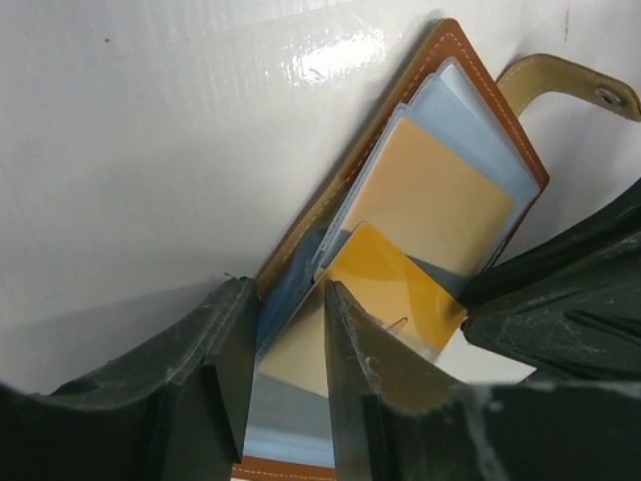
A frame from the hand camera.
I'd like the distance from the camera to the point at (570, 199).
Answer: 243 mm
Between the card holder seen at (475, 125) and the point at (290, 326), what's the distance?
Answer: 87 mm
Figure out whether the card holder seen at (475, 125) or the point at (449, 334) is nearer the camera.
Answer: The card holder seen at (475, 125)
The point at (194, 248) — depth?
Answer: 137 mm
what is distance of the point at (482, 185) to the camera
Answer: 183 mm
Depth estimate for the point at (290, 326), please.
Answer: 157 mm
Report the depth value at the point at (317, 361).
Answer: 169 mm
